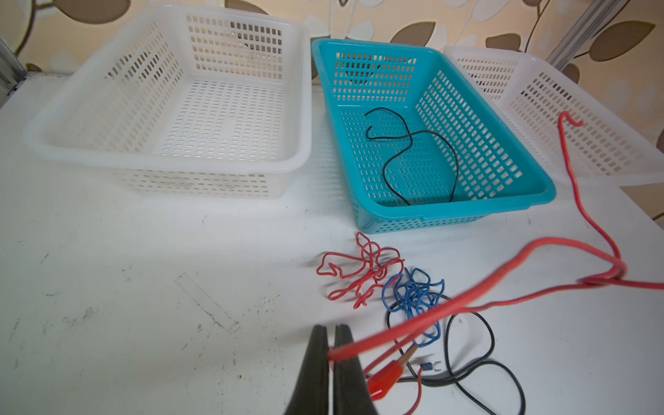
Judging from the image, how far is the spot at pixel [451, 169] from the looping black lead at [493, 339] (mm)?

Just about 250 millimetres.

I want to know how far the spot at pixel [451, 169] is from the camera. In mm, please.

About 410 millimetres.

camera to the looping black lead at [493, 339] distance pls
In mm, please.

The camera is 274 millimetres from the looping black lead at [493, 339].

